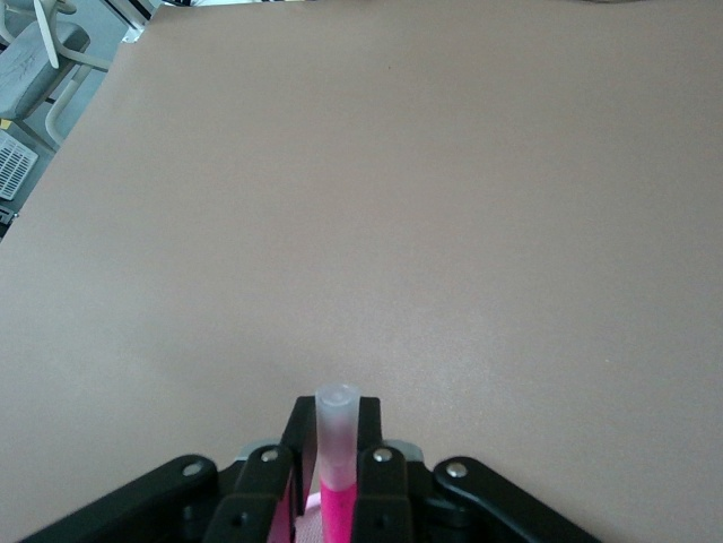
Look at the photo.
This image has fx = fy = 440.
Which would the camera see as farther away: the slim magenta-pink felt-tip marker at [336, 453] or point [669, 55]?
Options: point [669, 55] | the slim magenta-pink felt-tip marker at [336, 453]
point [669, 55]
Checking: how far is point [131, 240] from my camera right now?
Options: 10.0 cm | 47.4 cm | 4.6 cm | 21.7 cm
47.4 cm
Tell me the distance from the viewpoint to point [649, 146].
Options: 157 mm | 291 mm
291 mm
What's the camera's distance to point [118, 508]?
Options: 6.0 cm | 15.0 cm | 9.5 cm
9.5 cm
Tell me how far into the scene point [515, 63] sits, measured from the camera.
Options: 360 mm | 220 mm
360 mm
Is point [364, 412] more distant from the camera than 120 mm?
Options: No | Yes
Yes
